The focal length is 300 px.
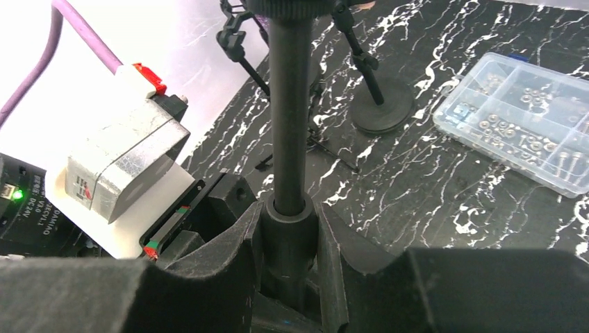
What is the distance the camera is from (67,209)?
12.6cm

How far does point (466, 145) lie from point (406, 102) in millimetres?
118

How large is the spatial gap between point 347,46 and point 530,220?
46.2cm

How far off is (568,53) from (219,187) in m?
0.554

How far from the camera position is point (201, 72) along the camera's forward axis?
0.715 metres

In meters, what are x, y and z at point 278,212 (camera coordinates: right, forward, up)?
(-0.006, 0.114, -0.016)

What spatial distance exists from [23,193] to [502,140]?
501 mm

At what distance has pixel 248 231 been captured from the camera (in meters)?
0.101

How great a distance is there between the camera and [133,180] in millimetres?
109

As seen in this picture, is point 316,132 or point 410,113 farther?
point 316,132

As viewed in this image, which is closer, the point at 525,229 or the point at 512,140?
the point at 525,229

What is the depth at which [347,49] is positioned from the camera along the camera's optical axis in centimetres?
64.0

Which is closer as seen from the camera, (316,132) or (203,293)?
(203,293)

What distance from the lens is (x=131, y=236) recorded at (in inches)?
5.48

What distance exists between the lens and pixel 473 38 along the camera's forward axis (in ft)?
1.701

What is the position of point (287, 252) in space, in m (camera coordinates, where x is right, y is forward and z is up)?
(-0.003, 0.119, -0.033)

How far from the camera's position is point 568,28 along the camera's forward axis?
0.455m

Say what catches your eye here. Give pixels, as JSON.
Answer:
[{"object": "clear plastic parts box", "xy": [521, 121]}]
